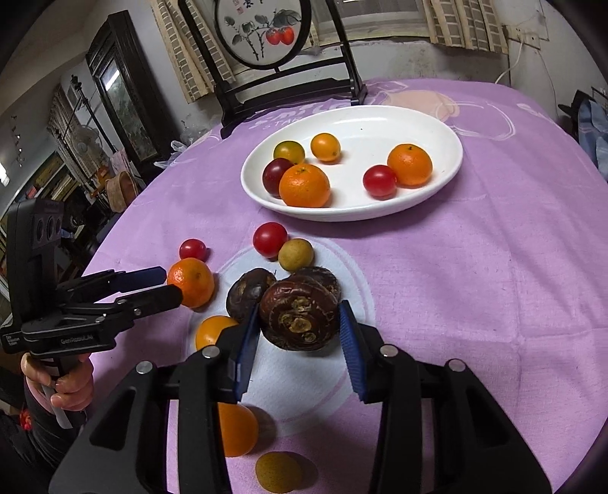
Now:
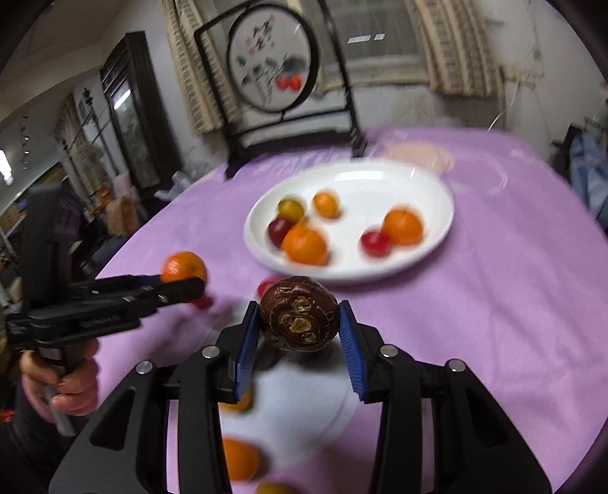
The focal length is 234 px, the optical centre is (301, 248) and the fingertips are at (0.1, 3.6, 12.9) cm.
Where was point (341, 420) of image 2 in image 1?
[340, 393]
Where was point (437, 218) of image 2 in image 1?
[446, 158]
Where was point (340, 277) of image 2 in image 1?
[343, 215]
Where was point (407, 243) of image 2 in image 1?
[414, 182]
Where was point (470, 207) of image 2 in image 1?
[478, 151]
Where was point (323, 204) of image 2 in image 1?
[322, 146]
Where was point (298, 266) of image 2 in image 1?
[297, 210]
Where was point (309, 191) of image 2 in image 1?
[307, 136]
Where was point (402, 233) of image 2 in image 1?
[408, 171]
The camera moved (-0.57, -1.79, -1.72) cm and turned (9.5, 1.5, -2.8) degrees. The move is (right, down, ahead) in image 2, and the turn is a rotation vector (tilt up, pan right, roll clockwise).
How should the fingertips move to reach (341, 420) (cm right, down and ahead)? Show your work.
Match in image 1: (340, 393)
Lens distortion: too large to triangulate
Depth by eye ≈ 12.4 cm
Right of the camera ≈ 2.7 cm
Down from the camera ≈ 11.5 cm
From the fingertips = (right, down, depth) − fingertips = (2.7, 11.5, 12.4) − (0.1, 3.6, 12.9) = (2.6, 7.9, -0.5) cm
Is that point where the fingertips would close? no
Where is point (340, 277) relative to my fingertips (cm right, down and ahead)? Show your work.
Match in image 1: (343, 215)
Lens distortion: small
Without the rotation = (343, 215) rotated by (-9.5, -1.5, 2.8) degrees = (337, 256)
Disparity in y = 256 − 277 = -21 px
Pixels from centre = 256 − 248 = 8 px
Depth = (focal length × move down − pixels from centre × move ahead) ÷ disparity = (234 × (-1.79) − 8 × (-1.72)) ÷ (-21) = (-418.86 − (-13.76)) ÷ (-21) = -405.1 ÷ (-21) = 19.3 cm
Right of the camera = (x − centre x) × depth ÷ focal length = (340 − 301) × 19.3 ÷ 234 = 3.2 cm
Down from the camera = (y − centre y) × depth ÷ focal length = (277 − 248) × 19.3 ÷ 234 = 2.4 cm
From the fingertips = (right, down, depth) − fingertips = (3.2, 2.4, 19.3) − (0.1, 3.6, 12.9) = (3.1, -1.2, 6.4) cm
Is that point where the fingertips would close? no
